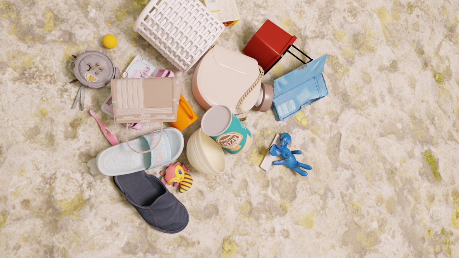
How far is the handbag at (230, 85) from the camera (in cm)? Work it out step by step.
Edges: (194, 70), (259, 95)
Physical size: about 21.8 cm
Size in the image = sqrt((259 - 194)^2 + (95 - 70)^2) = 70 px
Focal length: about 330 px
Distance from the camera = focal length * physical size / size in the image = 330 * 21.8 / 70 = 102.8 cm
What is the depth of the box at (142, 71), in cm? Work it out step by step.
Edges: (147, 59), (111, 117)
Physical size: about 19.4 cm
Size in the image = sqrt((147 - 111)^2 + (117 - 59)^2) = 68 px
Distance from the camera = focal length * physical size / size in the image = 330 * 19.4 / 68 = 94.1 cm
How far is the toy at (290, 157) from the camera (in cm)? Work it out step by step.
Edges: (280, 136), (307, 174)
Physical size: about 15.9 cm
Size in the image = sqrt((307 - 280)^2 + (174 - 136)^2) = 47 px
Distance from the camera = focal length * physical size / size in the image = 330 * 15.9 / 47 = 111.6 cm
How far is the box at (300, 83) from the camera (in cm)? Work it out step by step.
Edges: (326, 54), (276, 120)
Physical size: about 28.4 cm
Size in the image = sqrt((326 - 276)^2 + (120 - 54)^2) = 83 px
Distance from the camera = focal length * physical size / size in the image = 330 * 28.4 / 83 = 112.9 cm
